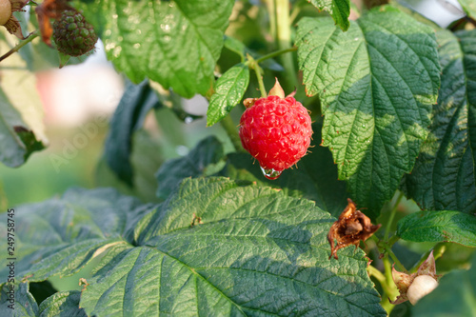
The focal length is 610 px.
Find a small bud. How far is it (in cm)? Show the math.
Location: (416, 282)
Edges: (390, 302), (435, 267)
Apparent size = √((435 − 390)² + (302 − 267)²) = 57 px
Actual size ≈ 1.5 cm
Depth = focal length × actual size ÷ apparent size = 610 × 1.5 ÷ 57 = 16.1 cm
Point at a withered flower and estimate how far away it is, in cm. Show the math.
Location: (349, 228)
Edges: (328, 257), (364, 214)
Apparent size = √((364 − 328)² + (257 − 214)²) = 56 px
Actual size ≈ 1.5 cm
Depth = focal length × actual size ÷ apparent size = 610 × 1.5 ÷ 56 = 16.3 cm
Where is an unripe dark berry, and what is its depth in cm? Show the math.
Location: (73, 33)
Edges: (62, 13), (85, 53)
Apparent size = √((85 − 62)² + (53 − 13)²) = 46 px
Actual size ≈ 1.2 cm
Depth = focal length × actual size ÷ apparent size = 610 × 1.2 ÷ 46 = 15.9 cm
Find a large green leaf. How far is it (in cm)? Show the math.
Location: (372, 96)
Edges: (365, 16), (378, 212)
Apparent size = √((378 − 365)² + (212 − 16)²) = 196 px
Actual size ≈ 5.9 cm
Depth = focal length × actual size ÷ apparent size = 610 × 5.9 ÷ 196 = 18.4 cm
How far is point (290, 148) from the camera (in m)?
0.181
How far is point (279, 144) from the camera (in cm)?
18.0
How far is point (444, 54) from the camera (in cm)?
20.2
